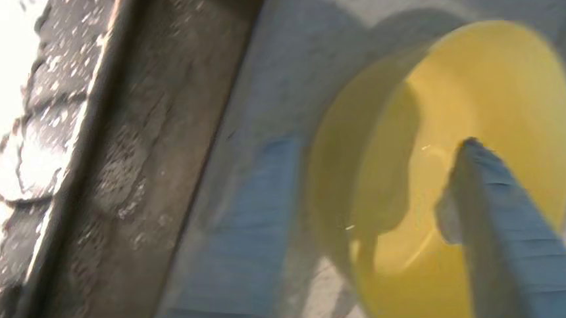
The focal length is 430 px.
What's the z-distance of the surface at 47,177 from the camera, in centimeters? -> 33.1 centimeters
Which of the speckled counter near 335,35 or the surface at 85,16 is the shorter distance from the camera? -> The speckled counter near 335,35
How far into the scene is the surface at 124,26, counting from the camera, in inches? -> 13.2 inches
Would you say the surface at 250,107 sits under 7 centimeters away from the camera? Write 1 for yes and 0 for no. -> 0
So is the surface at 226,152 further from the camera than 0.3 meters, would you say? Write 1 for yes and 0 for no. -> 0
